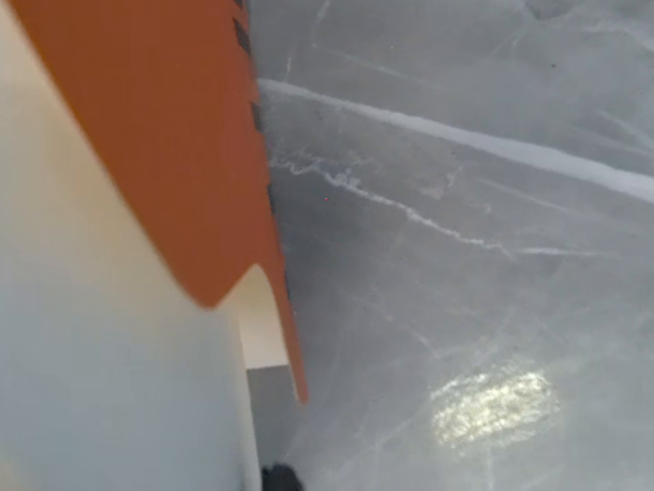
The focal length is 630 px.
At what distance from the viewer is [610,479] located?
0.158 meters

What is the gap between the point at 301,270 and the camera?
0.494ft

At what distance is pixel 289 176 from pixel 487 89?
0.049 m

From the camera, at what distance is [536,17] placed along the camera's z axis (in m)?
0.145

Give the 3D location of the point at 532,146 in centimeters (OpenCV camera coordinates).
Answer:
(4.6, -2.2, 14.8)

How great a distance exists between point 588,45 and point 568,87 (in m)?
0.010

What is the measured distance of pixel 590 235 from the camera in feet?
0.496

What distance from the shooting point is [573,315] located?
0.503 ft

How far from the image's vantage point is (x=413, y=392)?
0.154 m

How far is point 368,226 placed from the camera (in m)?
0.150

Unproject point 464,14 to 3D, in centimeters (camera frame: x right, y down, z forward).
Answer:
(3.1, -5.1, 14.4)

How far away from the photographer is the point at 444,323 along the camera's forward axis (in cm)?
15.3
